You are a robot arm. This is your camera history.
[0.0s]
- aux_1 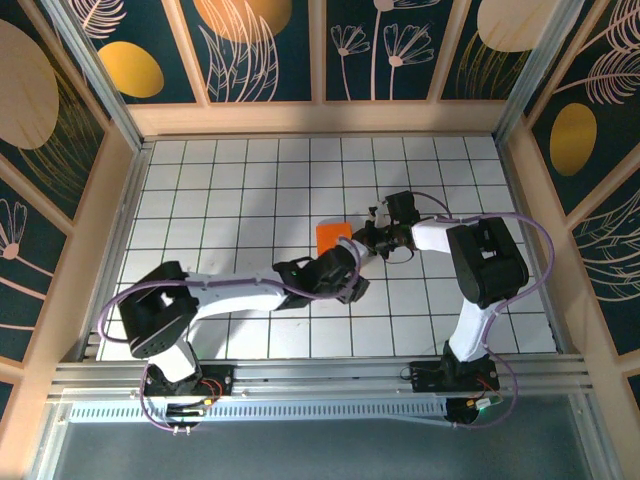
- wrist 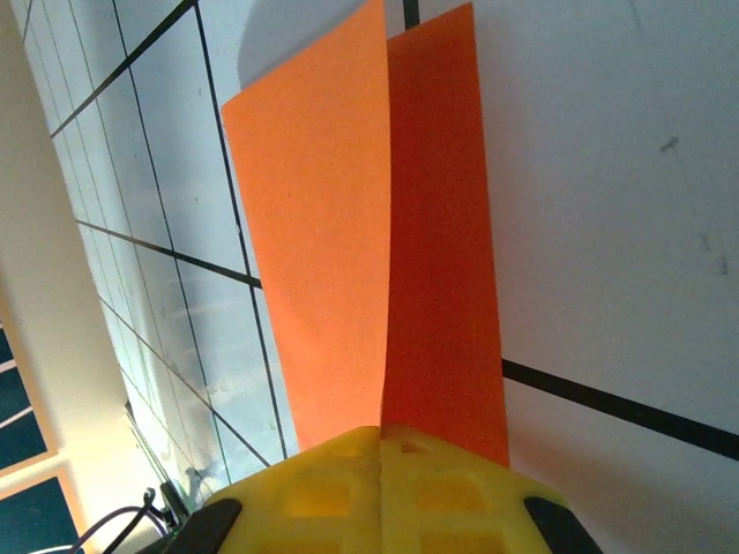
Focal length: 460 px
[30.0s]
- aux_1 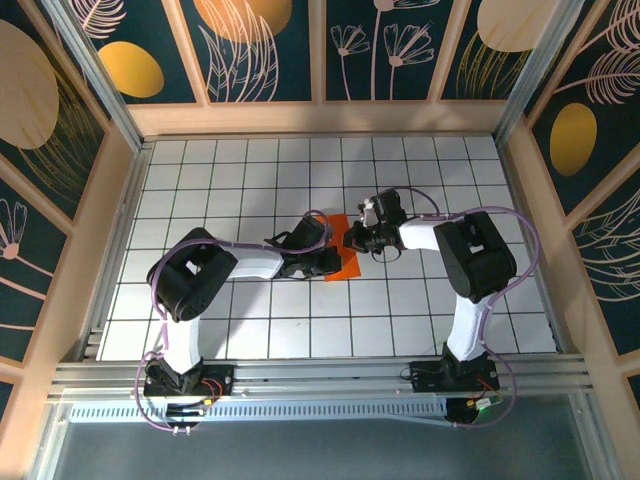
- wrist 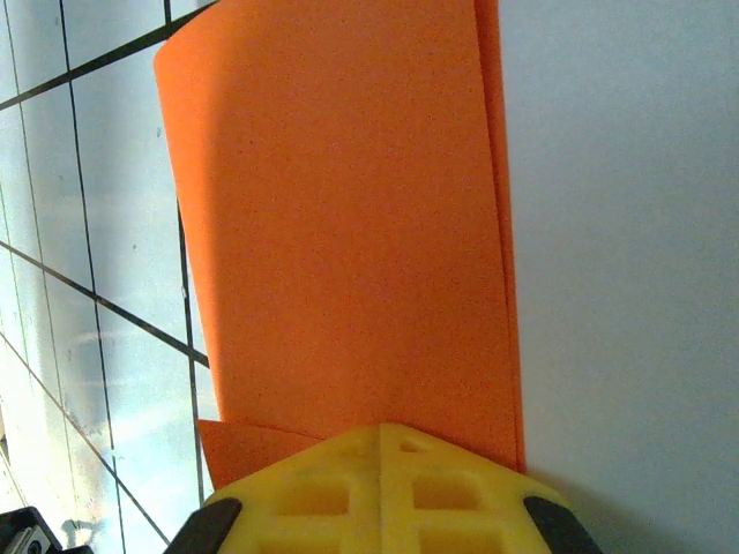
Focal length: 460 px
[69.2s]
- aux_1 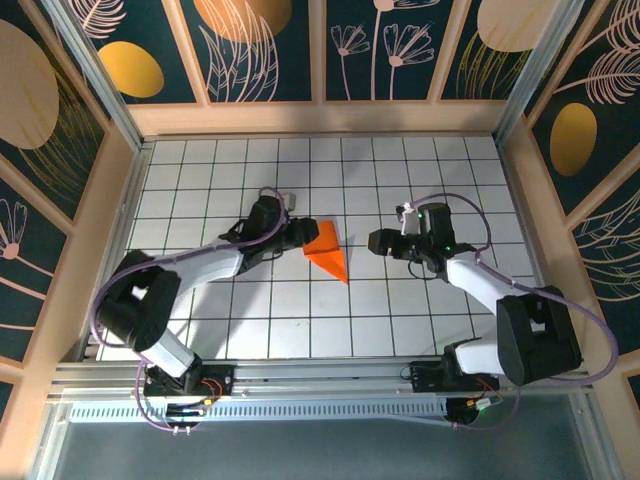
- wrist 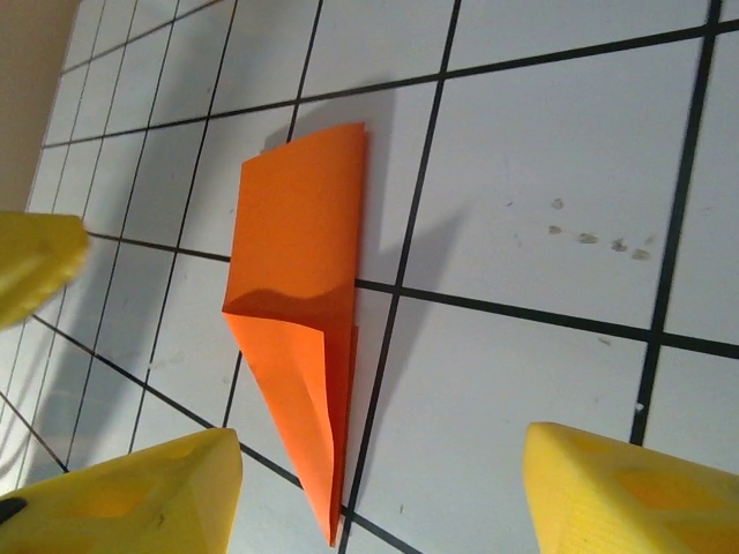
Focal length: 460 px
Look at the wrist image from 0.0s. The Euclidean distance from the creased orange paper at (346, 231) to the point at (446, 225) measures 3 cm.
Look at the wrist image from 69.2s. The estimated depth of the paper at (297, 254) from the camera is 24 cm.
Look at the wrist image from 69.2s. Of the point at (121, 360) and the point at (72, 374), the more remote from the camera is the point at (72, 374).
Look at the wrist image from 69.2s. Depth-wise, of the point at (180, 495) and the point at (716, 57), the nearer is the point at (180, 495).
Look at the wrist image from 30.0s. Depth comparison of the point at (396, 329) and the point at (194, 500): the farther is the point at (194, 500).
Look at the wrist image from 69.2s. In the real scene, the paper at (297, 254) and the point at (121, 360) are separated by 20 cm, point to point.
